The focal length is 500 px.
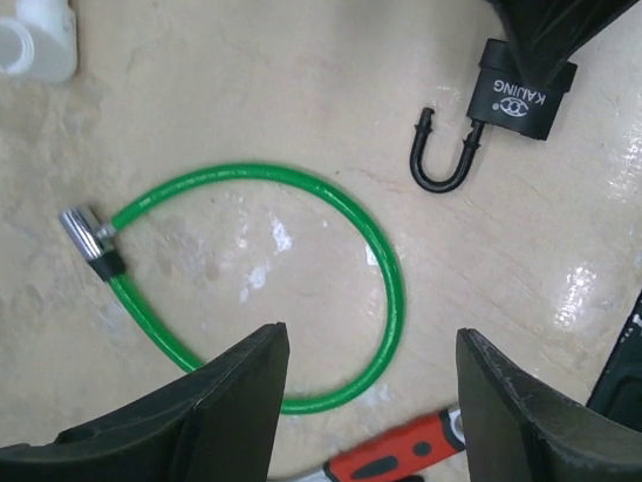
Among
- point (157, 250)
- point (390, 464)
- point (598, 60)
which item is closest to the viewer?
point (598, 60)

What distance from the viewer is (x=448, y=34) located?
0.318 metres

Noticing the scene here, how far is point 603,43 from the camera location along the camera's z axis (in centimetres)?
29.3

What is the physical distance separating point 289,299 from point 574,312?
20.5cm

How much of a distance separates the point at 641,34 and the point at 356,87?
18.2 cm

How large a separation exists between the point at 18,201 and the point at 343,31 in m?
0.286

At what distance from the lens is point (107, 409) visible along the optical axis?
44.4cm

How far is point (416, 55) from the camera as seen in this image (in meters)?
0.326

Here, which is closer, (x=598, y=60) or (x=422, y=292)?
(x=598, y=60)

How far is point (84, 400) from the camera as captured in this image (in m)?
0.448

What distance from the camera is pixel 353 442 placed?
1.273 ft

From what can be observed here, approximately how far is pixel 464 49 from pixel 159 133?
222mm

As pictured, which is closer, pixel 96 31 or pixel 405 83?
pixel 405 83

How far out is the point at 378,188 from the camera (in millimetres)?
348

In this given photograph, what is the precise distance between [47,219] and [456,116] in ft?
1.056

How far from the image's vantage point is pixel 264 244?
378 millimetres

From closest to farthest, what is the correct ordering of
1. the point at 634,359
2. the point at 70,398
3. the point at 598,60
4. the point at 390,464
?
the point at 598,60 → the point at 634,359 → the point at 390,464 → the point at 70,398

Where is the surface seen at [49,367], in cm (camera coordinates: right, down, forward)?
(-22.3, 10.6, 45.1)

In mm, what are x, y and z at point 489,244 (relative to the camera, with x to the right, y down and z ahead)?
(115, 2, 334)

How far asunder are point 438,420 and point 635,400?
0.138 meters

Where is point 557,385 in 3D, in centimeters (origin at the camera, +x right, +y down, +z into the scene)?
(16.9, 10.3, 33.7)

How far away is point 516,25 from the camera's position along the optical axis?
0.724 ft
